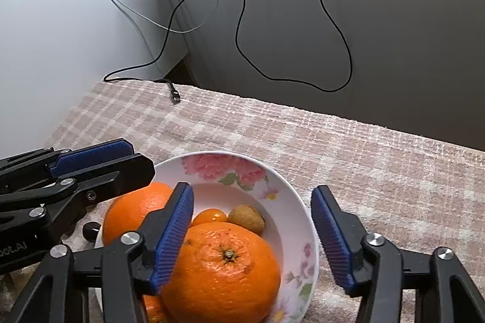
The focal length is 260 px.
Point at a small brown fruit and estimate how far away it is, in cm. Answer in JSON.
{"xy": [244, 217], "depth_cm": 17.5}
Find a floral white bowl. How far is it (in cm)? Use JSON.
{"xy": [222, 179], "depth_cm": 20.8}
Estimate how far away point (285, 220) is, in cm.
17.0
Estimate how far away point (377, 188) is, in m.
0.19
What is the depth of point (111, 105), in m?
0.37
